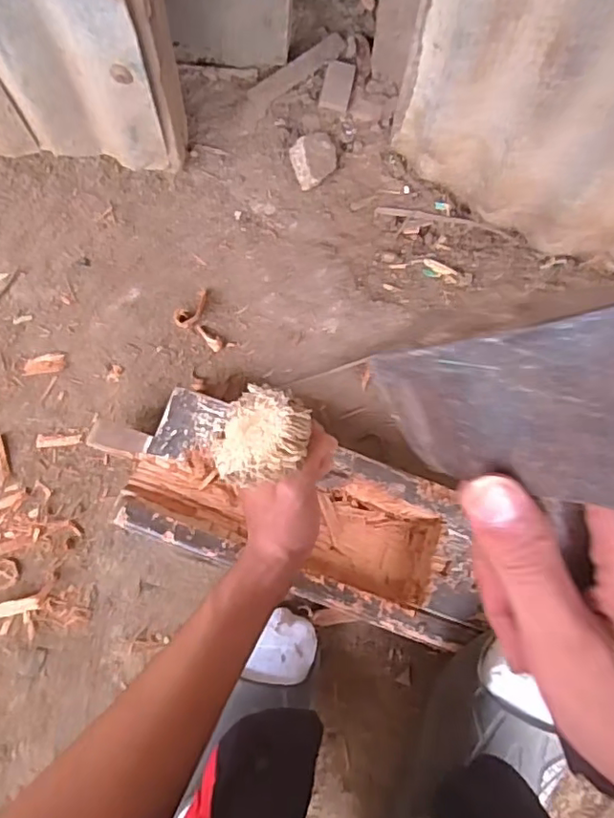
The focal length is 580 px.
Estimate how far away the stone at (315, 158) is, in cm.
63.9
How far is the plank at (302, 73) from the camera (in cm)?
64.9
